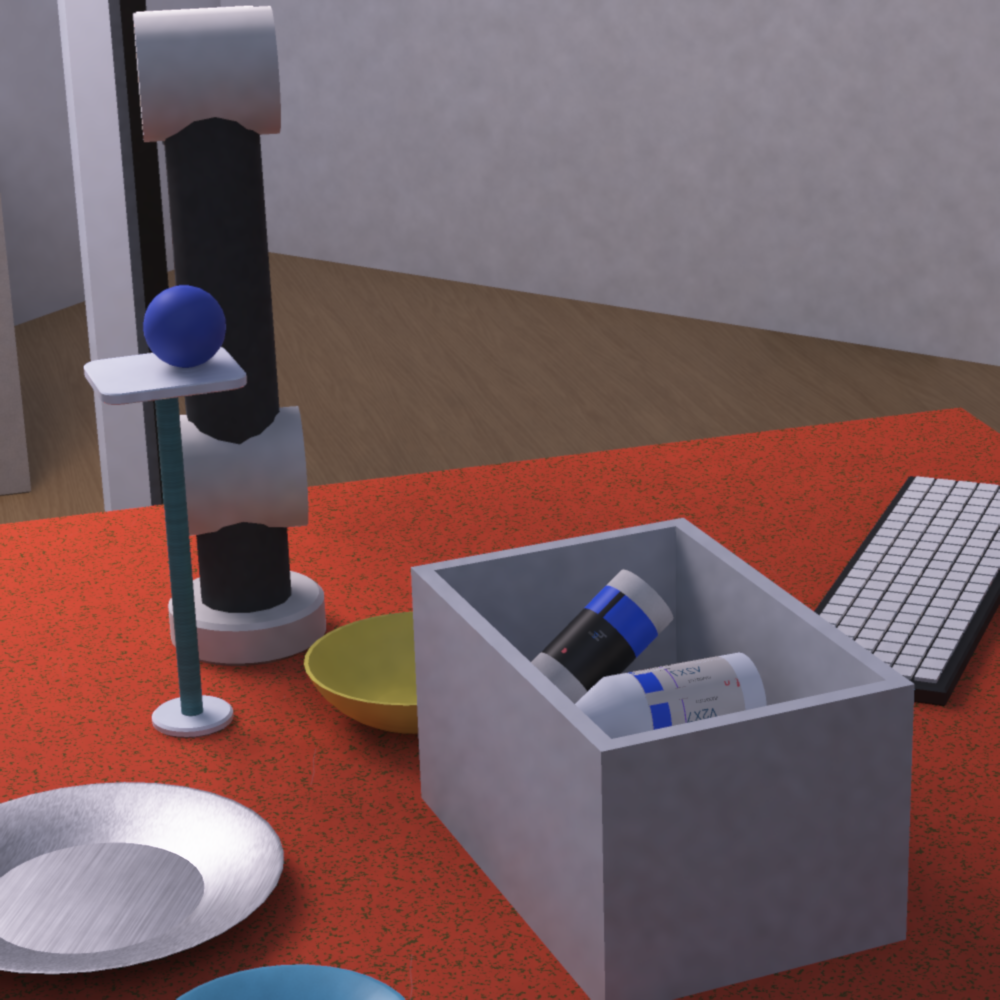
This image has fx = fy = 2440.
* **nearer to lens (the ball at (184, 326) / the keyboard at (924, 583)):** the ball
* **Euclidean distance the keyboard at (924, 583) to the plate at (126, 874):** 0.7 metres
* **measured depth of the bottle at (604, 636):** 1.6 metres
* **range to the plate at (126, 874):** 1.6 metres
